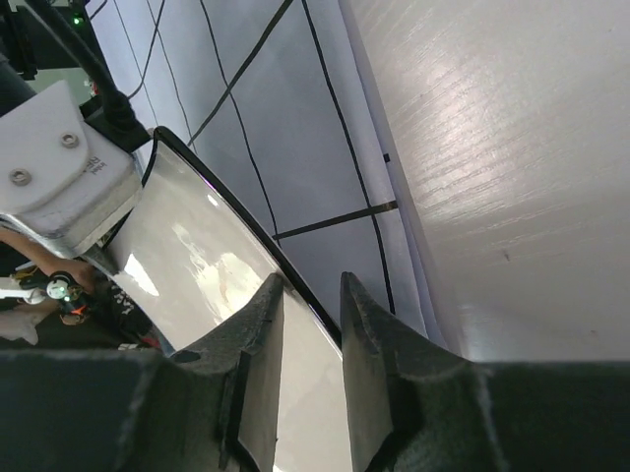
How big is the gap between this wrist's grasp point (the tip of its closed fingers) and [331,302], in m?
0.04

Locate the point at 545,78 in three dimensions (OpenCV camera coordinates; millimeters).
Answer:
(48, -34, 81)

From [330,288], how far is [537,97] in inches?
4.68

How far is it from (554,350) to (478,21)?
0.272 ft

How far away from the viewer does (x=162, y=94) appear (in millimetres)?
300

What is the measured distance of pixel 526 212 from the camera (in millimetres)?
93

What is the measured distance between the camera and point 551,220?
89mm

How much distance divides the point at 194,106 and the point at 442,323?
0.21 m

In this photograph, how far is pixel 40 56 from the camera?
0.41 meters

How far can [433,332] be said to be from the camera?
132 millimetres

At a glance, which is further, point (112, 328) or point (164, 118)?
point (112, 328)

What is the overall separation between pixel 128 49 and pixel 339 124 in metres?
0.30

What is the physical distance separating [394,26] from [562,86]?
0.164ft

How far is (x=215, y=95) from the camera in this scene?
221mm

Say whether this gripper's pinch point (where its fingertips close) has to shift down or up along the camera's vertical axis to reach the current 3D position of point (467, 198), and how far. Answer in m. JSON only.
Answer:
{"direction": "up", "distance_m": 0.027}

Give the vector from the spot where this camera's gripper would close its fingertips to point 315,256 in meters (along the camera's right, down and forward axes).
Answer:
(0.001, -0.007, 0.033)

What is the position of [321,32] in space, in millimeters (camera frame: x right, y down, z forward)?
(1, -71, 133)

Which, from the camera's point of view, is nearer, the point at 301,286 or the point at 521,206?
the point at 521,206

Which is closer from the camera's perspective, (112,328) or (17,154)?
(17,154)

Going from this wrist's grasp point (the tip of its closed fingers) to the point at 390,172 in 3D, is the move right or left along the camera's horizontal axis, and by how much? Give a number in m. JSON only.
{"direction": "right", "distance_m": 0.026}

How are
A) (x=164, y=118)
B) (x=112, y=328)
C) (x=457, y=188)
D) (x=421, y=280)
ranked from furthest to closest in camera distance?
1. (x=112, y=328)
2. (x=164, y=118)
3. (x=421, y=280)
4. (x=457, y=188)

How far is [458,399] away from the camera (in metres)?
0.04

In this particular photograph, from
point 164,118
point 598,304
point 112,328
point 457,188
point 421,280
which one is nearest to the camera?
point 598,304

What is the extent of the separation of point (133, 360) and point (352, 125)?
115 millimetres

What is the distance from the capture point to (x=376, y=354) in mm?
74

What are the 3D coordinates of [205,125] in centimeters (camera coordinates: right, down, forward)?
(-7.3, -7.1, 24.7)

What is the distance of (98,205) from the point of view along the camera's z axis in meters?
0.13
